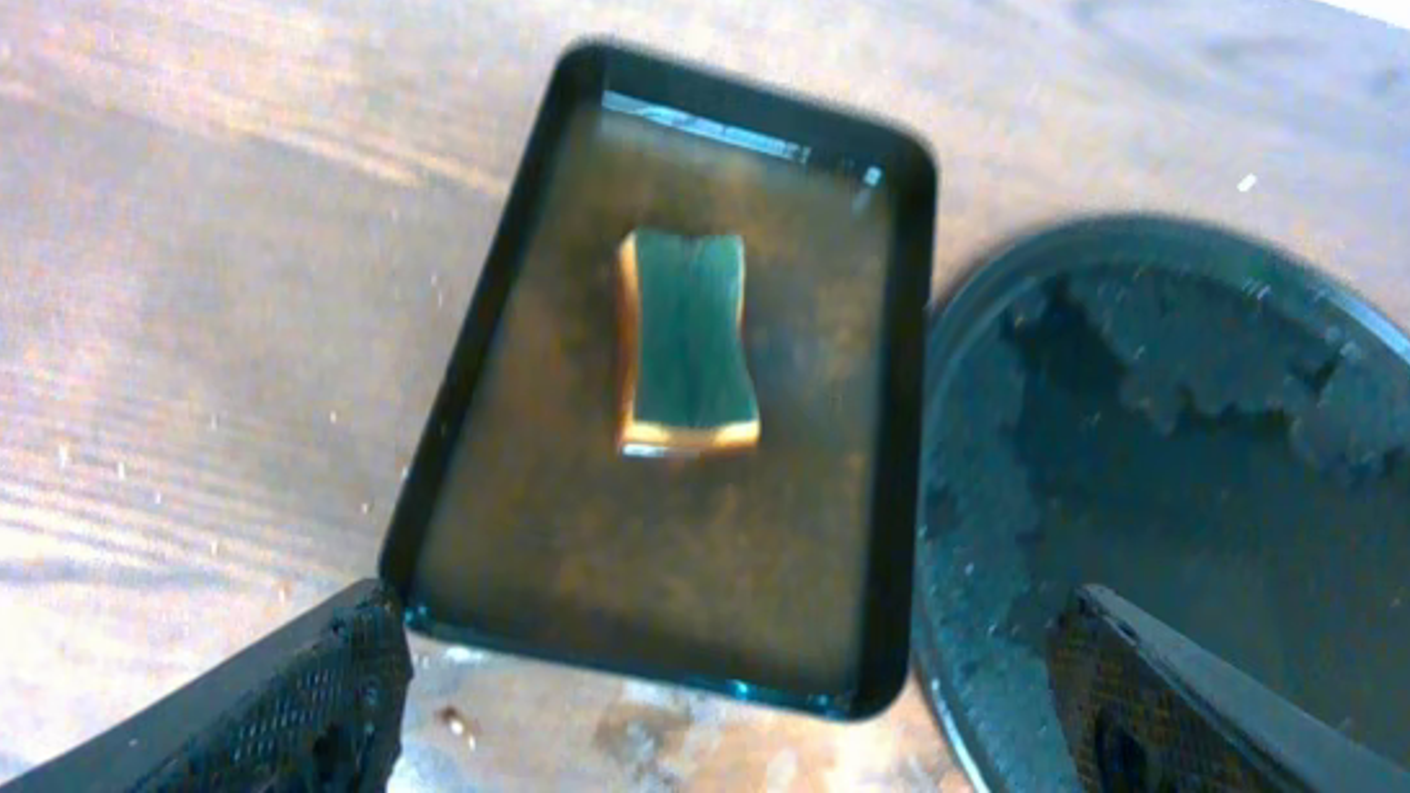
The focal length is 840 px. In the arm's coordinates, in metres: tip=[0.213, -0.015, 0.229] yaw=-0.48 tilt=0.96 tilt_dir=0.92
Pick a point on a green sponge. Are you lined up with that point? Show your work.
Green sponge: at (688, 388)
Going straight down, the gripper lands at: (567, 723)
Error right in the picture ≈ 0.032 m
Error up in the picture ≈ 0.120 m
Picture right, in the arm's axes = (cos(yaw), sin(yaw)) = (cos(-0.48), sin(-0.48)) = (0.887, -0.462)
Picture up, in the arm's axes = (-sin(yaw), cos(yaw)) = (0.462, 0.887)
Move = error right · picture right + error up · picture up = 0.032 · (0.887, -0.462) + 0.120 · (0.462, 0.887) = (0.084, 0.092) m
New position = tip + move = (0.213, -0.015) + (0.084, 0.092) = (0.297, 0.077) m
Distance to move = √(0.084² + 0.092²) = 0.125 m
Lined up (within 0.02 m)? 0.125 ≥ 0.02, so no
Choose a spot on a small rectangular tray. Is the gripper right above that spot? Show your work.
Small rectangular tray: at (706, 572)
Going straight down, the gripper lands at: (567, 723)
Error right in the picture ≈ 0.049 m
Error up in the picture ≈ 0.056 m
Picture right, in the arm's axes = (cos(yaw), sin(yaw)) = (cos(-0.48), sin(-0.48)) = (0.887, -0.462)
Picture up, in the arm's axes = (-sin(yaw), cos(yaw)) = (0.462, 0.887)
Move = error right · picture right + error up · picture up = 0.049 · (0.887, -0.462) + 0.056 · (0.462, 0.887) = (0.069, 0.027) m
New position = tip + move = (0.213, -0.015) + (0.069, 0.027) = (0.282, 0.012) m
Distance to move = √(0.069² + 0.027²) = 0.074 m
Lined up (within 0.02 m)? 0.074 ≥ 0.02, so no
